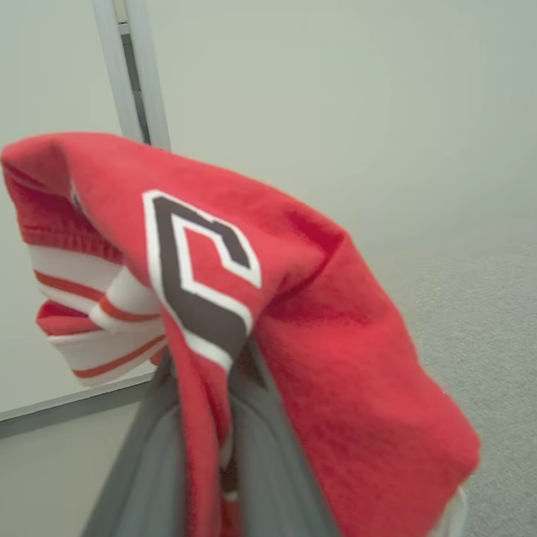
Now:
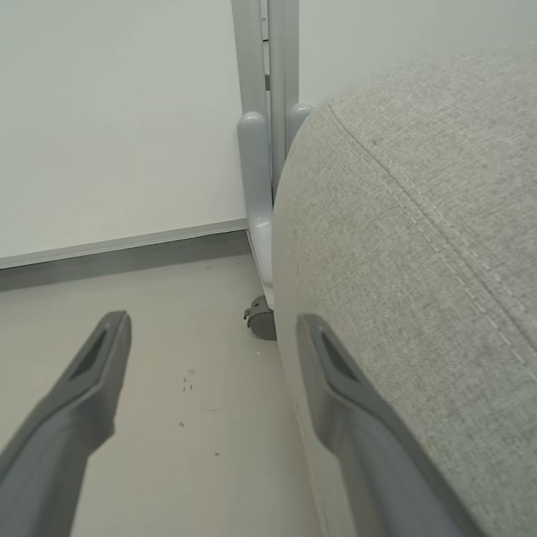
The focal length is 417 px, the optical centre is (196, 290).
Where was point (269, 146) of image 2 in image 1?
hidden
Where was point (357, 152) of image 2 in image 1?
hidden
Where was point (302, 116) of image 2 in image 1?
hidden
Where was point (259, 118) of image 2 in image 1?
hidden
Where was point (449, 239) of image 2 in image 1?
hidden
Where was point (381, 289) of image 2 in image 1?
hidden
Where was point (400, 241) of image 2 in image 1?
hidden
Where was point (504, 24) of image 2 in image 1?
hidden
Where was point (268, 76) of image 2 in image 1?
hidden
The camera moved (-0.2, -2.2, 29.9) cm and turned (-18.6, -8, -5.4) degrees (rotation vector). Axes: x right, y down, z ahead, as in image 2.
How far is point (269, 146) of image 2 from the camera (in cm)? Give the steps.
Same point in image 1: hidden, so can't triangulate
Depth ≈ 58.3 cm
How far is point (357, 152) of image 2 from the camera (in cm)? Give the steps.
Same point in image 1: hidden, so can't triangulate
Depth ≈ 22.6 cm
